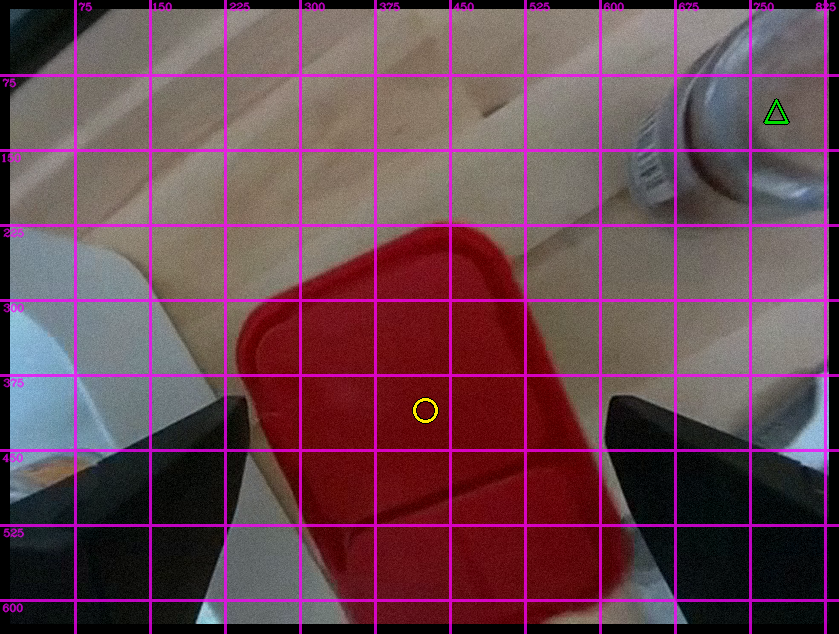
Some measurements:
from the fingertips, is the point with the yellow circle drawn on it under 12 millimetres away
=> No
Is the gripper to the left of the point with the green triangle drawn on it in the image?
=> Yes
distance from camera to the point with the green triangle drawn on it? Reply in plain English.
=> Maybe 95 millimetres.
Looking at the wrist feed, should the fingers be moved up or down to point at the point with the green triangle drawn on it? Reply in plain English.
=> Up, in the image.
